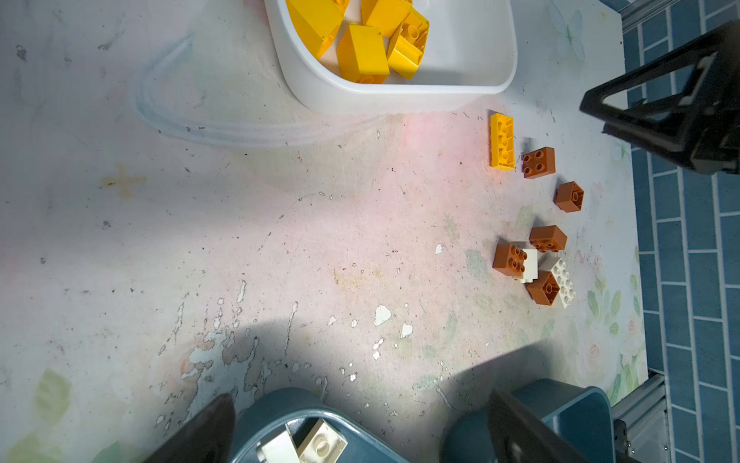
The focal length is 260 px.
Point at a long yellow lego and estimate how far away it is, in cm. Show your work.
Location: (502, 122)
Endpoints: (502, 114), (502, 170)
Size in the image = 170 - 114 = 56 px
Physical size ~ 7.1 cm
Depth = focal length * physical size / size in the image = 260 * 7.1 / 56 = 33.0 cm
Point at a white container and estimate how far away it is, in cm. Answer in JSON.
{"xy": [468, 65], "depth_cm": 30.7}
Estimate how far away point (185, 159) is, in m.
0.197
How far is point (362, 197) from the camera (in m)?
0.261
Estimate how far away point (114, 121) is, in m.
0.180
